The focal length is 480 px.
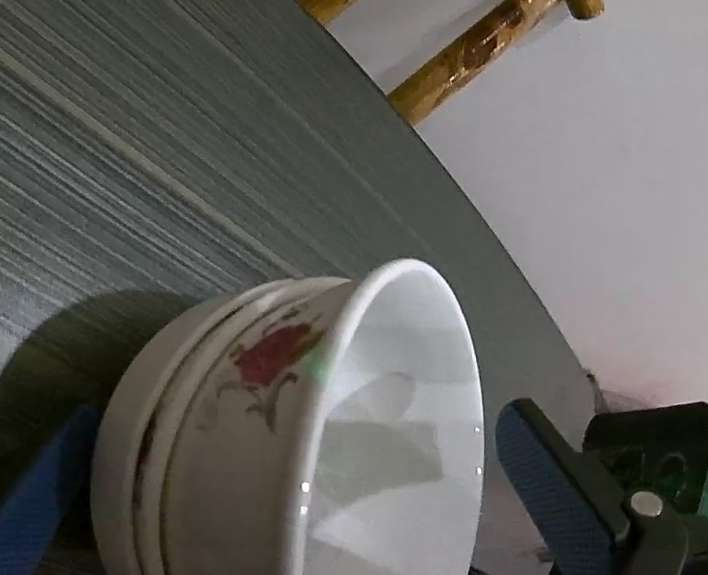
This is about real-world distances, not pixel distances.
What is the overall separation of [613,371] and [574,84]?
2.592 ft

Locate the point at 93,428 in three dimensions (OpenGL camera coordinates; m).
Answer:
(-0.062, -0.036, -0.103)

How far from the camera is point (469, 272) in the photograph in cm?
37.5

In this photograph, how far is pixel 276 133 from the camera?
221mm

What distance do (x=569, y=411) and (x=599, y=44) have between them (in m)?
0.460

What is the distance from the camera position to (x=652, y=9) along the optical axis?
1.199 ft

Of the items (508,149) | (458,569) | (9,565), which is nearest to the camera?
(9,565)

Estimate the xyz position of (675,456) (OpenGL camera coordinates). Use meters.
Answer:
(0.101, -0.053, -0.120)

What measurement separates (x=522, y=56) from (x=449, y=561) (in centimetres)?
49.3

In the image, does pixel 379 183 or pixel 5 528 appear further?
pixel 379 183

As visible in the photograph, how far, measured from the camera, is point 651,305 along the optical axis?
0.783m

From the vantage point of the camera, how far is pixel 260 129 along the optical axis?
213 mm

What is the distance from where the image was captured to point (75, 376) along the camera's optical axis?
0.134 metres

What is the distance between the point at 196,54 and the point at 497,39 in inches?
11.76

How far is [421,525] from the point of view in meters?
0.156

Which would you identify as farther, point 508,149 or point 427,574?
point 508,149

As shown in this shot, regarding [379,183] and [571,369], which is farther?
[571,369]

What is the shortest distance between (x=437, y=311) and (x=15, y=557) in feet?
0.396

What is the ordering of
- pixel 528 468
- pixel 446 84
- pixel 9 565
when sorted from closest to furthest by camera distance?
pixel 9 565
pixel 528 468
pixel 446 84

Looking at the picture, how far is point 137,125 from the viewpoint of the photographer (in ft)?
0.530

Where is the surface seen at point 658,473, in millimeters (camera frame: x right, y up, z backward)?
(98, -59, -124)

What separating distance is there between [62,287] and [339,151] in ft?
0.556

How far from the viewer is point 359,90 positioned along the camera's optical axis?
0.937 feet
